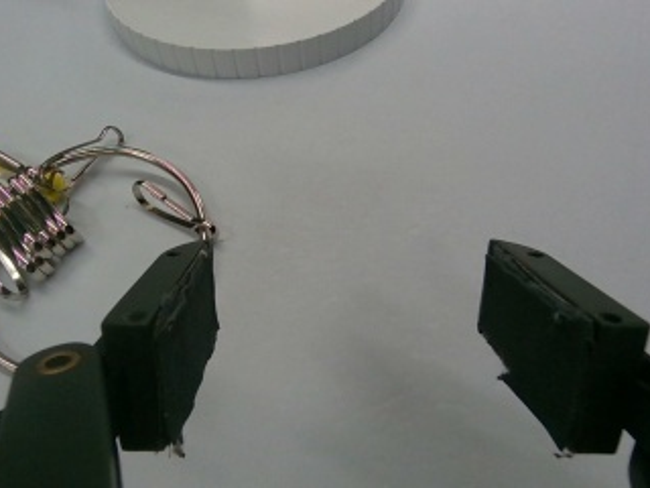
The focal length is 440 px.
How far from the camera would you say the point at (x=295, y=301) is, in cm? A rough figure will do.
Looks like 15 cm.
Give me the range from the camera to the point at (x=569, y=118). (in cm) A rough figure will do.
19 cm, roughly.
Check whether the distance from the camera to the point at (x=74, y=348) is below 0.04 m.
No
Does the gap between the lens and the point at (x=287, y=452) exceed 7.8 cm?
Yes
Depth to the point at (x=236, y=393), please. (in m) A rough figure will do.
It's 0.13 m away.
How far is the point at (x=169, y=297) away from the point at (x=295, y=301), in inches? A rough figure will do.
Close to 3 in.
